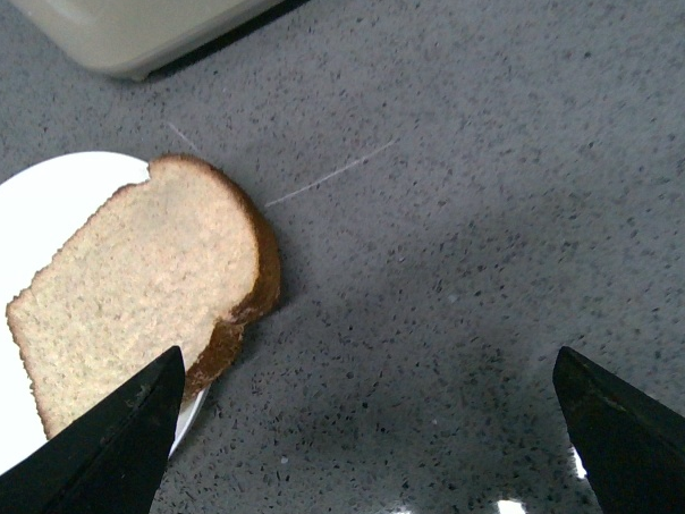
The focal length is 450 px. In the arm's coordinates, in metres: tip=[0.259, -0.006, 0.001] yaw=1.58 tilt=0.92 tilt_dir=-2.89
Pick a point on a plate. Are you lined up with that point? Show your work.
Plate: pixel (18, 226)
Where the gripper would land, going straight down: (405, 388)
Gap right in the picture ≈ -0.203 m
Gap up in the picture ≈ 0.085 m
Picture right, in the arm's axes = (cos(yaw), sin(yaw)) = (cos(1.58), sin(1.58)) = (-0.009, 1.000)
Picture up, in the arm's axes = (-sin(yaw), cos(yaw)) = (-1.000, -0.009)
Move = gap right × picture right + gap up × picture up = -0.203 × (-0.009, 1.000) + 0.085 × (-1.000, -0.009) = (-0.083, -0.204) m
New position = tip + move = (0.259, -0.006) + (-0.083, -0.204) = (0.176, -0.210) m
Length of the move = √((-0.083)² + (-0.204)²) = 0.220 m
Lined up (within 0.02 m)? 0.220 ≥ 0.02, so no
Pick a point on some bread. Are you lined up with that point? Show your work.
Bread: pixel (171, 263)
Where the gripper would land, going straight down: (405, 388)
Gap right in the picture ≈ -0.089 m
Gap up in the picture ≈ 0.047 m
Picture right, in the arm's axes = (cos(yaw), sin(yaw)) = (cos(1.58), sin(1.58)) = (-0.009, 1.000)
Picture up, in the arm's axes = (-sin(yaw), cos(yaw)) = (-1.000, -0.009)
Move = gap right × picture right + gap up × picture up = -0.089 × (-0.009, 1.000) + 0.047 × (-1.000, -0.009) = (-0.046, -0.089) m
New position = tip + move = (0.259, -0.006) + (-0.046, -0.089) = (0.213, -0.095) m
Length of the move = √((-0.046)² + (-0.089)²) = 0.100 m
Lined up (within 0.02 m)? 0.100 ≥ 0.02, so no
